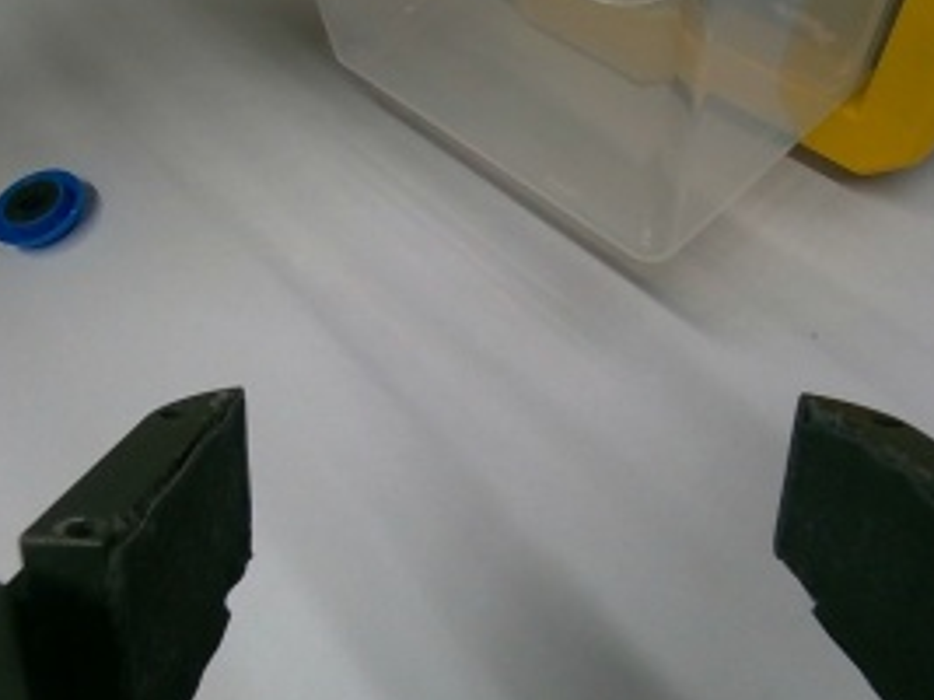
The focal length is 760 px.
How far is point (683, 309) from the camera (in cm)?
17.9
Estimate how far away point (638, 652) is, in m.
0.14
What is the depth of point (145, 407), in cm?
18.8
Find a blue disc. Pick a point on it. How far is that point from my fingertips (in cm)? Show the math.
Where the fingertips would meet: pixel (499, 436), depth ~ 11.2 cm
Blue disc: pixel (40, 208), depth ~ 22.6 cm
Ahead = object depth - fingertip depth = 22.6 - 11.2 = 11.4 cm
Right of the fingertips ~ -12.8 cm
Down from the fingertips ~ -6.0 cm
Straight-line distance = sqrt(ahead**2 + right**2 + down**2) = sqrt(11.4**2 + (-12.8)**2 + (-6.0)**2) = 18.2 cm
